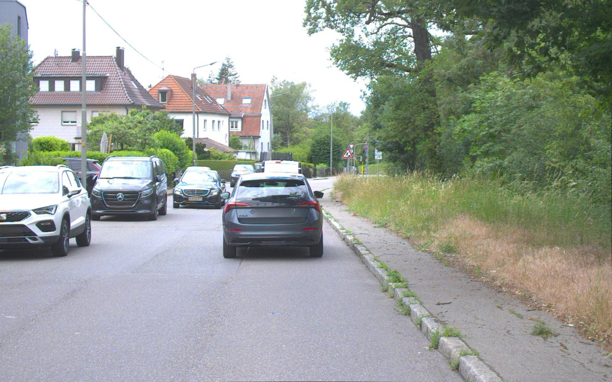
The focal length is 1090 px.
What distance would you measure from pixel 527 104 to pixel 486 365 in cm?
2720

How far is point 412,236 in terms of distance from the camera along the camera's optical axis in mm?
23437

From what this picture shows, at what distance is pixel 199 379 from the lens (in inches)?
327

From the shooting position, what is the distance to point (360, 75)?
49.4m

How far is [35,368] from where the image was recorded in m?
8.82

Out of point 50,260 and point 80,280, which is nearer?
point 80,280

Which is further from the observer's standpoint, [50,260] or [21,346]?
[50,260]

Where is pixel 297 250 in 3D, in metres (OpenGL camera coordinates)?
(-0.10, -1.02, -17.74)

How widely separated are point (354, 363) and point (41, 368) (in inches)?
99.7

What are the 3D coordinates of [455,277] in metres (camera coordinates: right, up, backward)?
(2.13, -1.26, -15.31)

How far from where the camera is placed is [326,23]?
160ft

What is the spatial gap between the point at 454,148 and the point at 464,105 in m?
2.53

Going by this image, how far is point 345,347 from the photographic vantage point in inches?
391

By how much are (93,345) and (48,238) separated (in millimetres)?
8797

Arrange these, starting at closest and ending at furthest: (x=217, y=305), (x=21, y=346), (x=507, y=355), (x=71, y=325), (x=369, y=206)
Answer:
(x=507, y=355), (x=21, y=346), (x=71, y=325), (x=217, y=305), (x=369, y=206)

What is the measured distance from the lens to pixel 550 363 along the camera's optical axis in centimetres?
849

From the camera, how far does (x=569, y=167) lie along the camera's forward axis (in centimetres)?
2819

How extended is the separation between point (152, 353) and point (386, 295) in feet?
17.0

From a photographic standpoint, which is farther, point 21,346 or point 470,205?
point 470,205

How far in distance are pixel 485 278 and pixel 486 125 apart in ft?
69.1

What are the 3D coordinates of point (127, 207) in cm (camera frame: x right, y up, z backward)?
(-508, -59, -3142)

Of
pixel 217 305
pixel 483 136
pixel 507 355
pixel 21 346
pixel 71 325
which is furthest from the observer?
pixel 483 136

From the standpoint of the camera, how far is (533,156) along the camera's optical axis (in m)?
30.2
